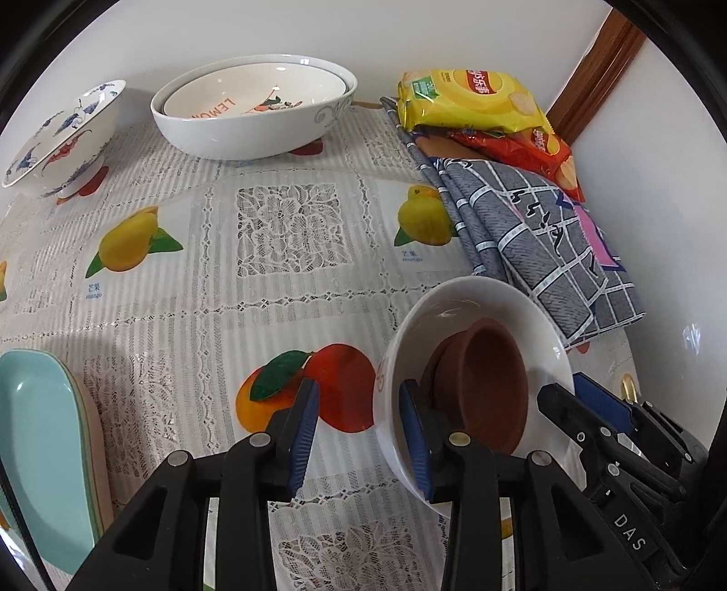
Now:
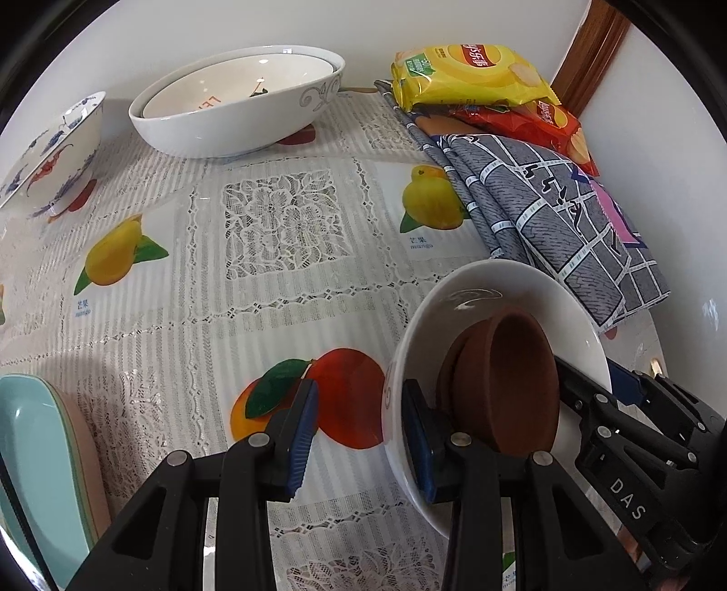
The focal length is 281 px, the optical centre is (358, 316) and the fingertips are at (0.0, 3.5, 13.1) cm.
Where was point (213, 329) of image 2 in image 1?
[223, 320]
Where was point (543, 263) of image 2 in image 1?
[519, 280]
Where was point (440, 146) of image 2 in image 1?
[436, 167]
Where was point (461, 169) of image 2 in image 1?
[453, 192]
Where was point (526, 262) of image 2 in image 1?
[504, 279]
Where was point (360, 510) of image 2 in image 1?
[347, 488]
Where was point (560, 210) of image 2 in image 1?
[541, 233]
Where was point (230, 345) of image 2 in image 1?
[238, 335]
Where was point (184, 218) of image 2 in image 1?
[199, 216]
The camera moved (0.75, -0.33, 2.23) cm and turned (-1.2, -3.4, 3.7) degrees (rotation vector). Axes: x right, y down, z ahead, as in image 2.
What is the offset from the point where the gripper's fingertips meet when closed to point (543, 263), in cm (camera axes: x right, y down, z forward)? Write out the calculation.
Match in image 1: (519, 280)
Lens distortion: too large to triangulate
Depth: about 14.8 cm
Right of the camera: about 11.8 cm
Down from the camera: about -3.4 cm
Offset = (right, down, depth) - fingertips = (11.8, -3.4, 14.8) - (0.0, 3.5, 13.1) = (11.8, -6.9, 1.7) cm
Would the fingertips close on that exact spot? no
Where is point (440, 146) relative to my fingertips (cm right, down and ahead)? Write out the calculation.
Match in image 1: (436, 167)
Lens distortion: too large to triangulate
Depth: about 21.8 cm
Right of the camera: about 7.6 cm
Down from the camera: about -15.8 cm
Offset = (right, down, depth) - fingertips = (7.6, -15.8, 21.8) - (0.0, 3.5, 13.1) = (7.6, -19.3, 8.7) cm
Would the fingertips close on that exact spot? no
